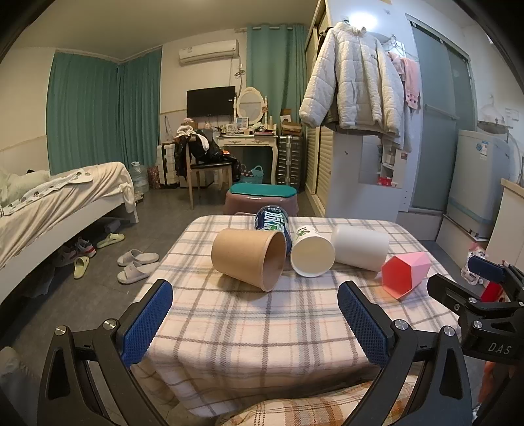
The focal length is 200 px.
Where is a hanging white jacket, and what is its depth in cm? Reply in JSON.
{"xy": [357, 82], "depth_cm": 83.0}
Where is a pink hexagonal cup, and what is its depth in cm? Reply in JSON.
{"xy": [404, 272], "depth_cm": 23.2}
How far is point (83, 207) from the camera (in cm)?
101.4
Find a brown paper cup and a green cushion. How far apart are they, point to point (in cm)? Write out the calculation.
Brown paper cup: pixel (249, 259), depth: about 25.6 cm
Green cushion: pixel (263, 189), depth: about 93.0 cm
Gap in the image plane: about 21.1 cm
Depth gap = 93.0 - 25.6 = 67.4 cm
Straight-line distance = sqrt(gap in the image plane^2 + depth gap^2) = sqrt(21.1^2 + 67.4^2) = 70.6 cm
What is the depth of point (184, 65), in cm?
225.6
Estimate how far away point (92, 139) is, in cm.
221.1
